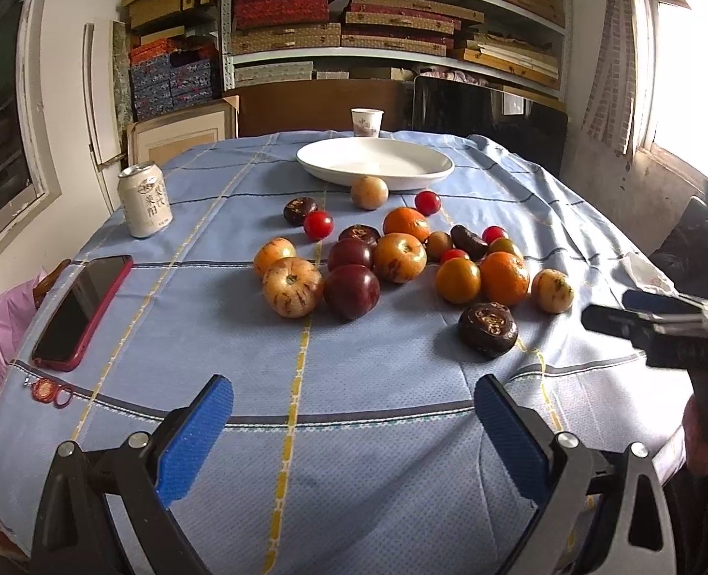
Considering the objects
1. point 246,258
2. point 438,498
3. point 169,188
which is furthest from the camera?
point 169,188

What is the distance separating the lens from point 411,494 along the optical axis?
106 mm

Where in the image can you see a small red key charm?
(48,391)

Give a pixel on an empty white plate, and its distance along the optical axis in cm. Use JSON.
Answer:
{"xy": [375, 164], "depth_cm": 50.9}

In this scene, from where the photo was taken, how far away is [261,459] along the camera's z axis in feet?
0.411

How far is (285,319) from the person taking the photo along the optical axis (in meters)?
0.215

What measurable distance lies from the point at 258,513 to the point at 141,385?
0.124 metres

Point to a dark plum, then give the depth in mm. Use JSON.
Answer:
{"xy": [351, 292], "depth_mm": 204}

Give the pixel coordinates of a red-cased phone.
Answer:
[84,311]

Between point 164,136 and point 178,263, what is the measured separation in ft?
4.578

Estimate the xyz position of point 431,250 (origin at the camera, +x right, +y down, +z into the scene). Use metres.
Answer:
(0.074, -0.036, 0.279)

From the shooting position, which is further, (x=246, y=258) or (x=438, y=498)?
(x=246, y=258)

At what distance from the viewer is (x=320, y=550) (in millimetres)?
88

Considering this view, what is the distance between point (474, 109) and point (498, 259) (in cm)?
140.3

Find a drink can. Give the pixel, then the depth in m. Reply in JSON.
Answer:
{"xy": [145, 200], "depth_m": 0.286}

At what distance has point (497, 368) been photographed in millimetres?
174

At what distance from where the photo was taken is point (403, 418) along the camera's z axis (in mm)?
143

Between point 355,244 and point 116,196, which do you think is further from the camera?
point 116,196

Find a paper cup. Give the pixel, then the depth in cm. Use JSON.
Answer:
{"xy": [367, 121], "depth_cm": 59.1}

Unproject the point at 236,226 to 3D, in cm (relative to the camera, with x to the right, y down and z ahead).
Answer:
(-14.0, -7.4, 33.1)

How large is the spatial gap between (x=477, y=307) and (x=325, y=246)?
163 mm

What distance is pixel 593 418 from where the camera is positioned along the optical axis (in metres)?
0.129

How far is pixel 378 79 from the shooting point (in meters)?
1.242
